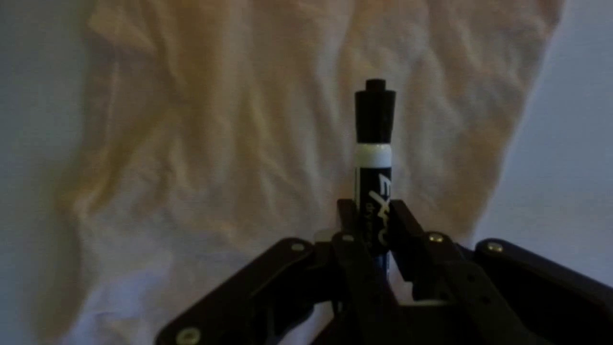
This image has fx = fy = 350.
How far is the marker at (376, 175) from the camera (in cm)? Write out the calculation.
True span ≈ 1.6 cm
Endpoints: (354, 174), (391, 176)
Span in pixels = √((391 − 354)² + (176 − 174)²) = 37 px
Distance = focal length × true span / span in pixels = 350 × 1.6 / 37 = 15.1 cm
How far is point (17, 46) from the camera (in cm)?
26.5
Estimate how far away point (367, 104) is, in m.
0.15
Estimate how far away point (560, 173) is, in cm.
20.0
